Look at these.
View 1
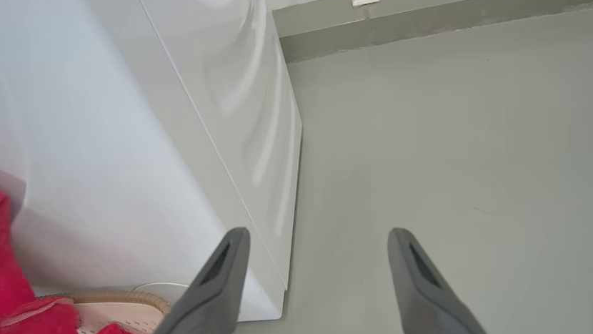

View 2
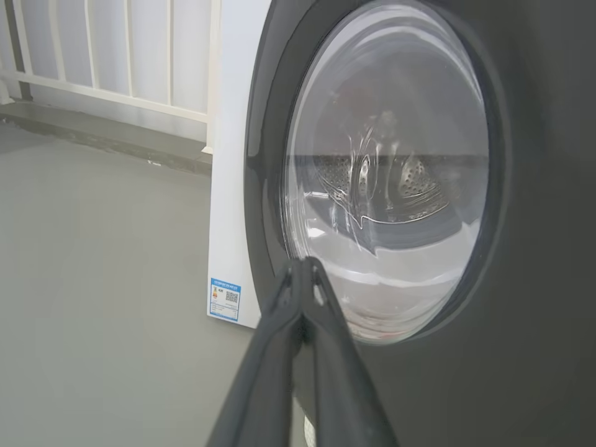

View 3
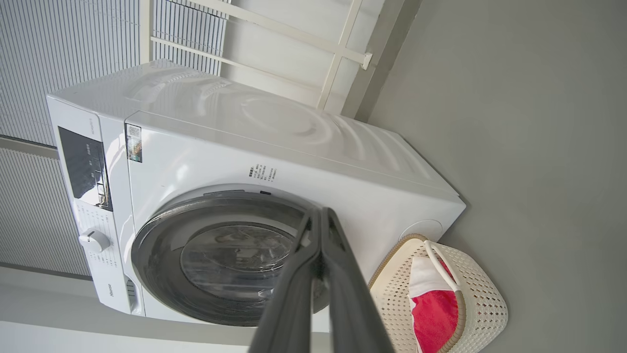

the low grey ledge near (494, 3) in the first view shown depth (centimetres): 92.9
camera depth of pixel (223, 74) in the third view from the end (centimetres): 36.9
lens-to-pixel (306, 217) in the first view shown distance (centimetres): 58.6
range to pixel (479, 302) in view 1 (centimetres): 40.7
